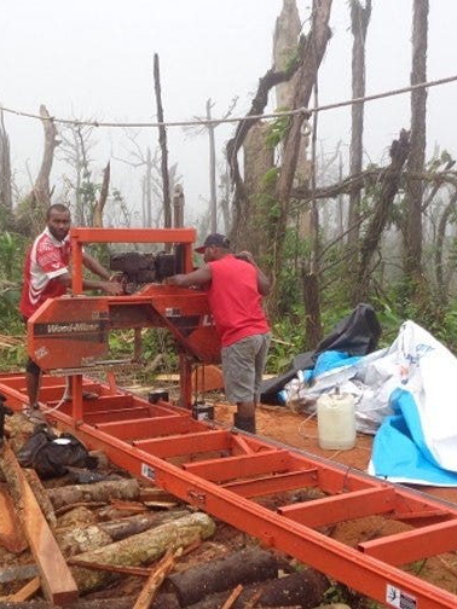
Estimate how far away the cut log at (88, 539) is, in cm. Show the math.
Edge pixels: (59, 546), (109, 533)
Real span ~ 29.7 cm
Apparent span = sqrt((109 - 59)**2 + (546 - 533)**2) = 52 px
Focal length ~ 750 px
Depth = focal length * real span / apparent span = 750 * 29.7 / 52 = 428.4 cm
